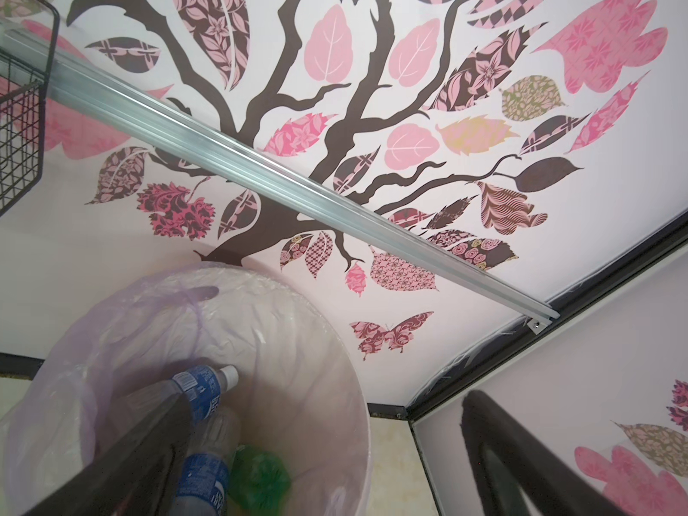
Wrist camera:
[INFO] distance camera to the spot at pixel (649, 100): 37 cm
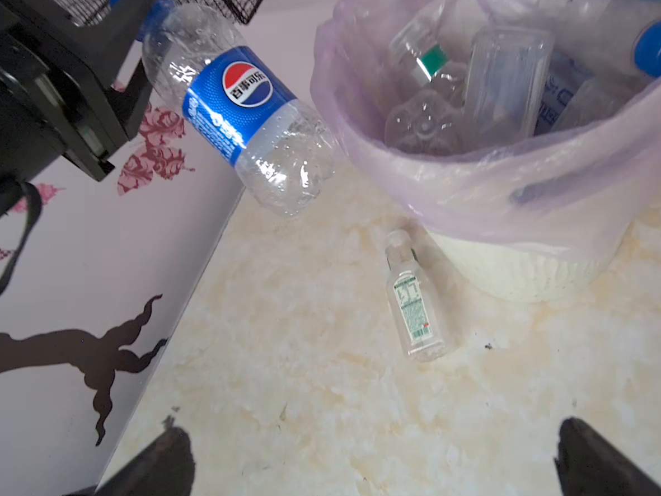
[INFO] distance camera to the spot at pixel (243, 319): 65 cm
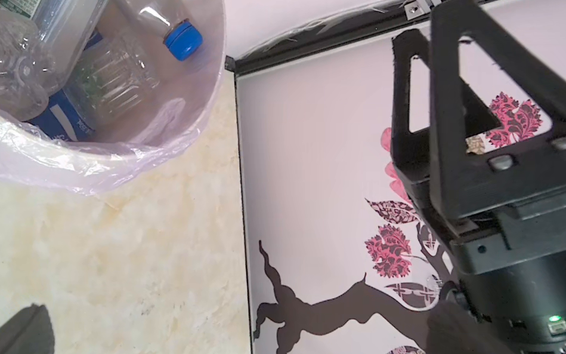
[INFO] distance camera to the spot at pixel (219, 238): 78 cm
